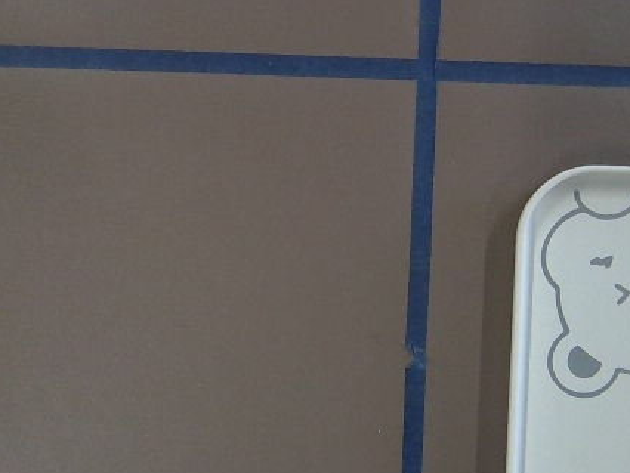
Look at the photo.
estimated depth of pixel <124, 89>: 32cm
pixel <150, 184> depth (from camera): 32cm
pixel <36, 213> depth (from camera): 33cm
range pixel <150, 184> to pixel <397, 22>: 14cm
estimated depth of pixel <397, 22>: 32cm
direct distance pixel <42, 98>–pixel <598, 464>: 32cm
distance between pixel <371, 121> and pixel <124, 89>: 12cm
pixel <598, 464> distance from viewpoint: 33cm
